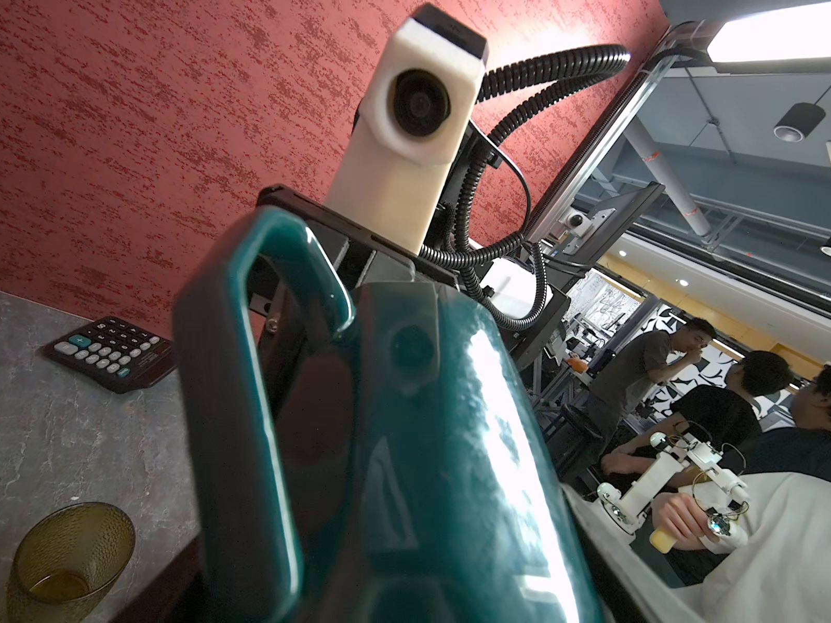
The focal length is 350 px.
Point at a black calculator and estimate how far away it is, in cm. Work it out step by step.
Position in the image: (126, 357)
Opposite edges: (72, 331), (163, 377)
Span in the image = sqrt((163 - 72)**2 + (377 - 331)**2) = 102 px
Real span ~ 14.2 cm
Depth = focal length * real span / span in the image = 350 * 14.2 / 102 = 48.7 cm
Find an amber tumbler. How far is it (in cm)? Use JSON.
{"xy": [74, 552], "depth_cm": 31.5}
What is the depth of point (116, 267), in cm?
58.6
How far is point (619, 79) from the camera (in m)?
0.683
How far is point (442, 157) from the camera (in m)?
0.124
